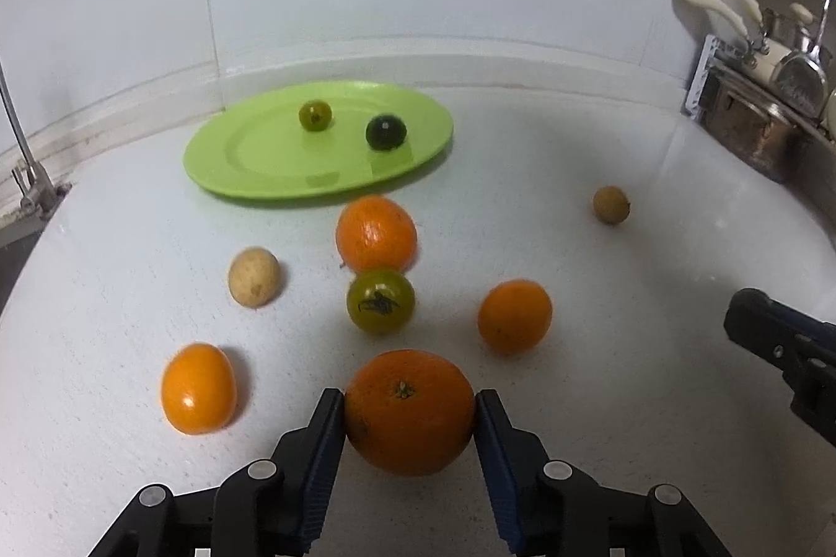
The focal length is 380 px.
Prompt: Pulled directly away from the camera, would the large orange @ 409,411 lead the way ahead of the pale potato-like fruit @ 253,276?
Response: no

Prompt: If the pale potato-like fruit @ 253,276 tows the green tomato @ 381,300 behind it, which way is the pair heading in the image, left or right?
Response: left

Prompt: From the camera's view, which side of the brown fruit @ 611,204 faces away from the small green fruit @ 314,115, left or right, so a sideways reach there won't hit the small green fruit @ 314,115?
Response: right

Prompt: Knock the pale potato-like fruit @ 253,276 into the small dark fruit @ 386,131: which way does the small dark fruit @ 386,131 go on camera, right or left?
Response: right

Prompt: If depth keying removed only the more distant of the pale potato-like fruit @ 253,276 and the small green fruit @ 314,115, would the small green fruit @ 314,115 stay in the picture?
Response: no

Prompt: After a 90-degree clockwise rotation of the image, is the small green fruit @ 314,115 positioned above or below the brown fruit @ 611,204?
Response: above

